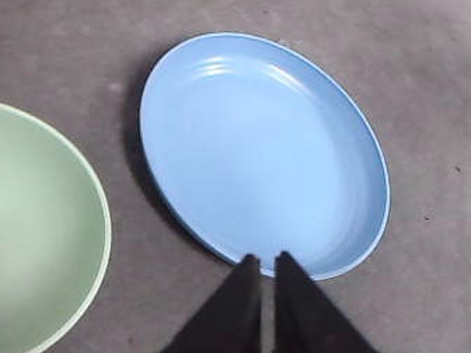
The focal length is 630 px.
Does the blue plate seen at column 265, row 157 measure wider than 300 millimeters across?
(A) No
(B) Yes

A

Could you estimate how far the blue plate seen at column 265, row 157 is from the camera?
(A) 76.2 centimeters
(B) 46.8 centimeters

B

